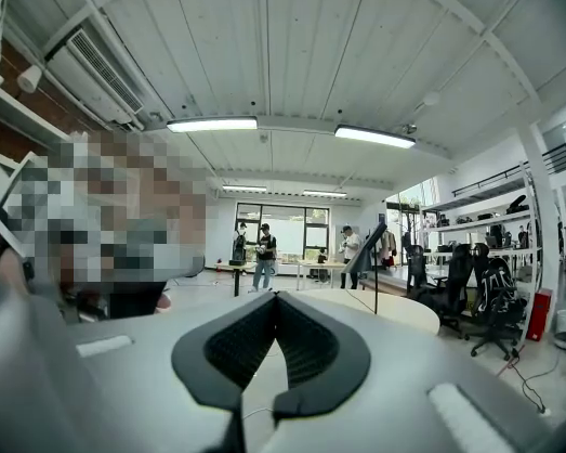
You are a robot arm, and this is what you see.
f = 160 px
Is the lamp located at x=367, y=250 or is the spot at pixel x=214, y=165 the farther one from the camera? The spot at pixel x=214, y=165 is further away.
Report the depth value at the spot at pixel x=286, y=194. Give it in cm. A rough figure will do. It's 440cm away.
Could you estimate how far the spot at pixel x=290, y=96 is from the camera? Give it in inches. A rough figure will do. Approximately 56in.
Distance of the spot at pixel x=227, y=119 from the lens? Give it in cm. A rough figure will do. It's roughly 138cm from the lens.
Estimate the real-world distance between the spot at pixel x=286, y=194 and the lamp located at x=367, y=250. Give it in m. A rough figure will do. Somewhere around 3.85m.
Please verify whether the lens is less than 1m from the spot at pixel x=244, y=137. no
